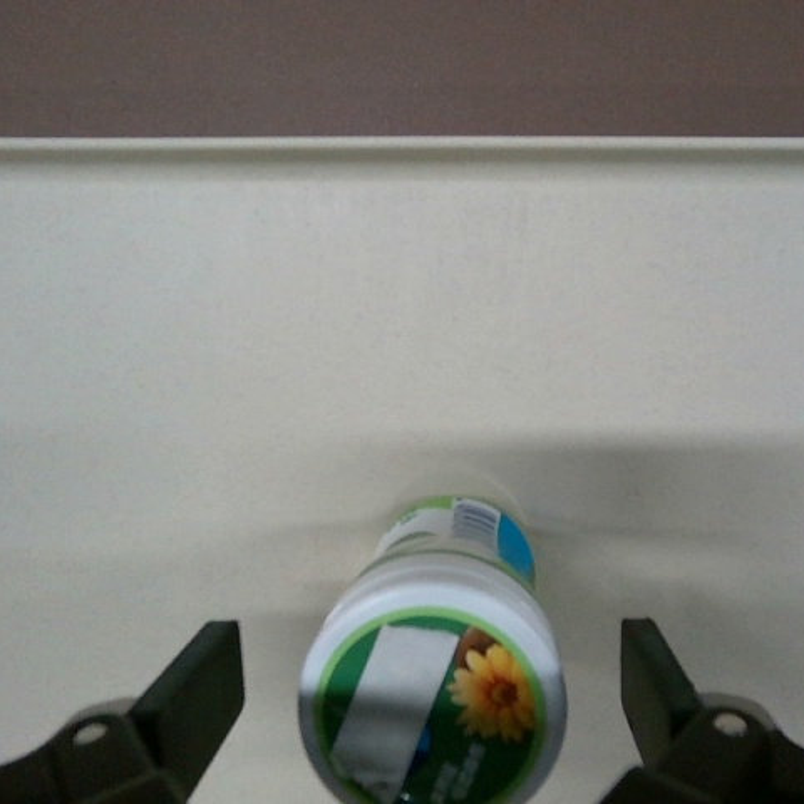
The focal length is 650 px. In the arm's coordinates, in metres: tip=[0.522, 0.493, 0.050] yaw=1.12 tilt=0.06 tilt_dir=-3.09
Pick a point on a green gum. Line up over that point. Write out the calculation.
Green gum: at (434, 679)
Going straight down, the gripper lands at: (434, 624)
Gap right in the image ≈ 0.004 m
Gap up in the image ≈ 0.002 m
Image right, in the arm's axes = (cos(yaw), sin(yaw)) = (cos(1.12), sin(1.12)) = (0.436, 0.900)
Image up, in the arm's axes = (-sin(yaw), cos(yaw)) = (-0.900, 0.436)
Move = gap right × image right + gap up × image up = 0.004 × (0.436, 0.900) + 0.002 × (-0.900, 0.436) = (0.000, 0.004) m
Goal = tip + move = (0.522, 0.493) + (0.000, 0.004) = (0.522, 0.497) m
Distance to move = √(0.000² + 0.004²) = 0.004 m
Already lined up (within 0.02 m)? 0.004 < 0.02, so yes
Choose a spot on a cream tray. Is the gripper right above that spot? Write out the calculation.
Cream tray: at (736, 335)
Going straight down, the gripper lands at: (434, 624)
Gap right in the image ≈ 0.091 m
Gap up in the image ≈ 0.069 m
Image right, in the arm's axes = (cos(yaw), sin(yaw)) = (cos(1.12), sin(1.12)) = (0.436, 0.900)
Image up, in the arm's axes = (-sin(yaw), cos(yaw)) = (-0.900, 0.436)
Move = gap right × image right + gap up × image up = 0.091 × (0.436, 0.900) + 0.069 × (-0.900, 0.436) = (-0.022, 0.112) m
Goal = tip + move = (0.522, 0.493) + (-0.022, 0.112) = (0.500, 0.605) m
Distance to move = √((-0.022)² + 0.112²) = 0.114 m
Lined up (within 0.02 m)? 0.114 ≥ 0.02, so no
